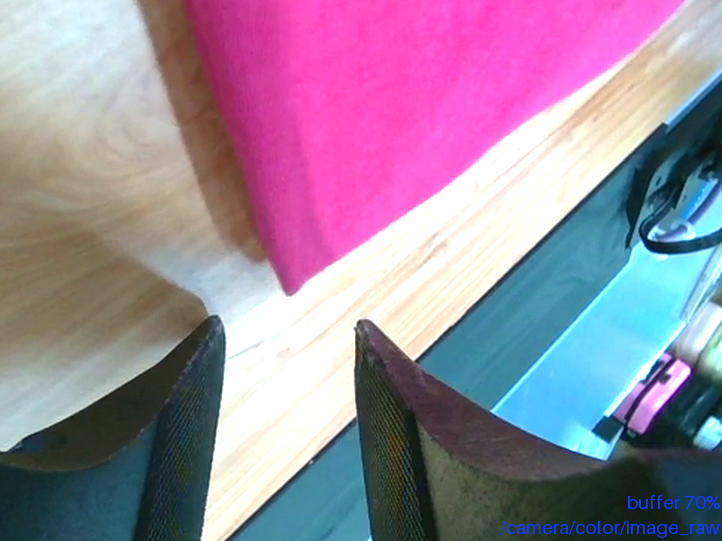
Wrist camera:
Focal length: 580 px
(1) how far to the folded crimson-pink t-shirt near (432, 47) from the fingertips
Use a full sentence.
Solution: The distance separating the folded crimson-pink t-shirt near (432, 47) from the fingertips is 7.8 cm.
